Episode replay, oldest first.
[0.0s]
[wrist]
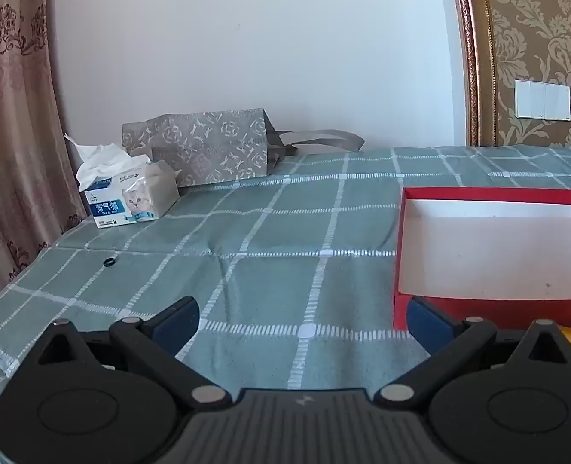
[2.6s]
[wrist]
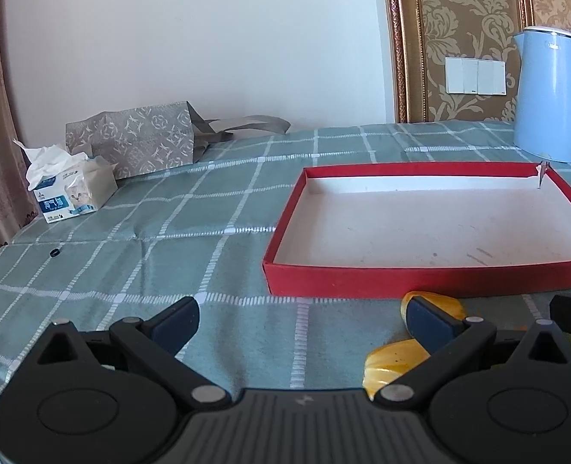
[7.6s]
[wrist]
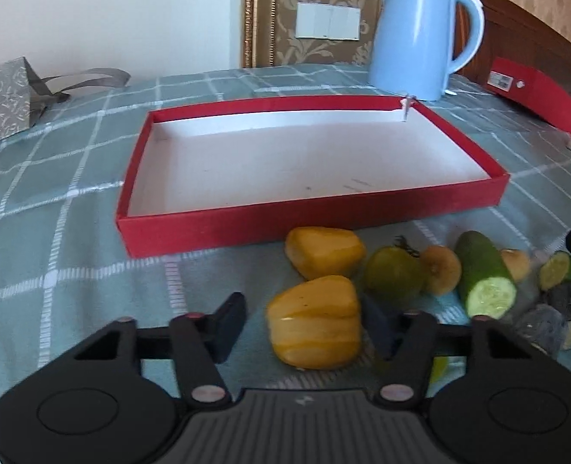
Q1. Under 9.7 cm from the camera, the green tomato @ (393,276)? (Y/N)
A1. N

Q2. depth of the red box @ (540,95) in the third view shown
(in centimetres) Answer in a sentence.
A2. The distance from the camera to the red box @ (540,95) in the third view shown is 49.4 cm.

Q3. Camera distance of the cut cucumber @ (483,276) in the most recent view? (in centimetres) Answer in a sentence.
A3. The z-distance from the camera to the cut cucumber @ (483,276) in the most recent view is 15.3 cm.

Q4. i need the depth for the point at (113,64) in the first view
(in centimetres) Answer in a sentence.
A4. From the lens, the point at (113,64) in the first view is about 79.7 cm away.

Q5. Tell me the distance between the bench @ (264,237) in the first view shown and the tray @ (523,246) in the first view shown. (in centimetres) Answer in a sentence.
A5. The straight-line distance between the bench @ (264,237) in the first view shown and the tray @ (523,246) in the first view shown is 27.8 cm.

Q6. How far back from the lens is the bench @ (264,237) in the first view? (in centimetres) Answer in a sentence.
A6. The camera sees the bench @ (264,237) in the first view at a depth of 36.1 cm.

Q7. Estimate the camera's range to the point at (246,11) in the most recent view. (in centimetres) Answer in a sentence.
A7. The distance from the camera to the point at (246,11) in the most recent view comes out to 56.2 cm.

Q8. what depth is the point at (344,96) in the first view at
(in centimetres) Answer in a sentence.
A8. From the lens, the point at (344,96) in the first view is about 72.9 cm away.

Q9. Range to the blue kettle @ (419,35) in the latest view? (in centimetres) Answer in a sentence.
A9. The range from the camera to the blue kettle @ (419,35) in the latest view is 44.0 cm.

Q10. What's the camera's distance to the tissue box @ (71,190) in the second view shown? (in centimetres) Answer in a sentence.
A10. The distance from the camera to the tissue box @ (71,190) in the second view shown is 44.0 cm.

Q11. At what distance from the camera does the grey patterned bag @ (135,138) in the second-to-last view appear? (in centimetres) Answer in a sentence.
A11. The depth of the grey patterned bag @ (135,138) in the second-to-last view is 53.5 cm.

